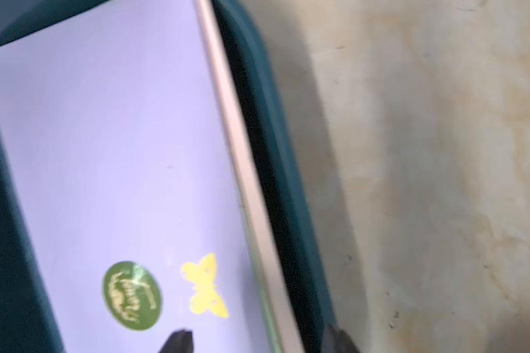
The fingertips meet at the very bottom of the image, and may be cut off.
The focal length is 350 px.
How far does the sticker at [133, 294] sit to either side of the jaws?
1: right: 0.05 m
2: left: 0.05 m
2
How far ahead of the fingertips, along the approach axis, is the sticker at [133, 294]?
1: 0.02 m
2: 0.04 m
2
